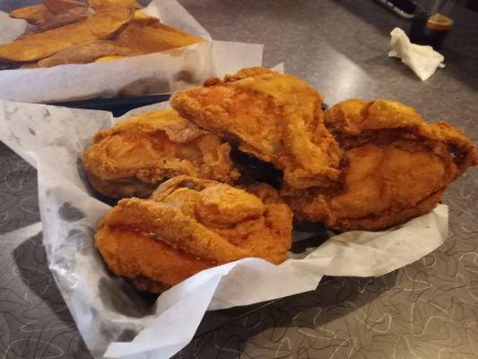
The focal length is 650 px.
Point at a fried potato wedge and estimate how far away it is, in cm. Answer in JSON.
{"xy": [86, 53], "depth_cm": 60.3}
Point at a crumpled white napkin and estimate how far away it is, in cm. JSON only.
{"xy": [415, 55], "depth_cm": 75.9}
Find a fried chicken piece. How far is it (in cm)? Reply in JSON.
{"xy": [192, 232], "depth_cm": 41.7}
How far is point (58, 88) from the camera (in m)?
0.571
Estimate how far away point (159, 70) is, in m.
0.605
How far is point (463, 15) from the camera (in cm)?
91.9
